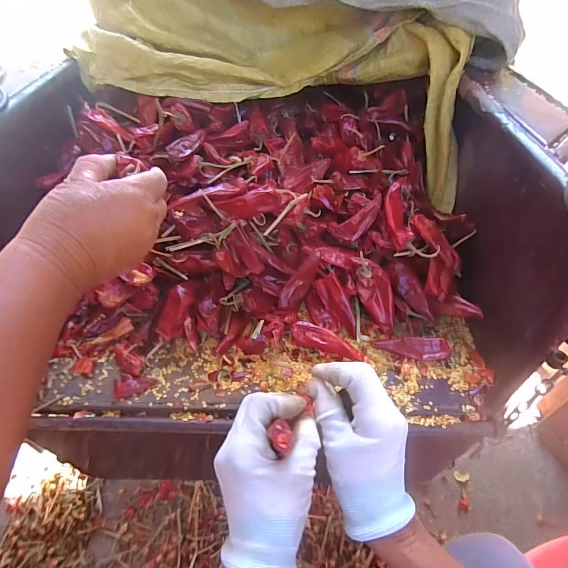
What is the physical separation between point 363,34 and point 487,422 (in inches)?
20.17

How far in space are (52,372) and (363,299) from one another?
372mm

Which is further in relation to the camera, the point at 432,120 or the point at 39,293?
the point at 432,120

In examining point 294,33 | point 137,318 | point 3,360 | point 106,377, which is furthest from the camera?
point 294,33

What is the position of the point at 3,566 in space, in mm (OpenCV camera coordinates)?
(-493, 496, 647)

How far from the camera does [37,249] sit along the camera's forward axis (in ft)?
0.75

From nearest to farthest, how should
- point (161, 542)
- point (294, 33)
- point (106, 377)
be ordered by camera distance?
point (106, 377), point (294, 33), point (161, 542)

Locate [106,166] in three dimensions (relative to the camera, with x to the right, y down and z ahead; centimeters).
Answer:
(-13.9, -9.1, 28.8)

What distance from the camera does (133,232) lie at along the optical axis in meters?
0.27

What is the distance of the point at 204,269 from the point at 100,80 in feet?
0.94

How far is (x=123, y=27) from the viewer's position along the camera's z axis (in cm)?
47.4

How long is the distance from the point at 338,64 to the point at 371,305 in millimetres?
336

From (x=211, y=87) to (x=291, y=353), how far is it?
1.200 ft

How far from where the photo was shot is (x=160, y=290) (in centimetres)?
47.0

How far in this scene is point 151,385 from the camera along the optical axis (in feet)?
1.33

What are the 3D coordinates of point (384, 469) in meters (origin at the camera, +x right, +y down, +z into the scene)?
(0.077, 0.141, 0.280)

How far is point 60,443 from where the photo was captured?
0.76 meters

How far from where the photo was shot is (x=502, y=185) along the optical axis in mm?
404

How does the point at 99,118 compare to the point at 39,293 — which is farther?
the point at 99,118

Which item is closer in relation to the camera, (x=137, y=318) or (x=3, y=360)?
(x=3, y=360)

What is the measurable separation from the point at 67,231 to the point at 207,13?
1.401ft

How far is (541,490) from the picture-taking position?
756 mm

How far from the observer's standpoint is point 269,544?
25.6 centimetres
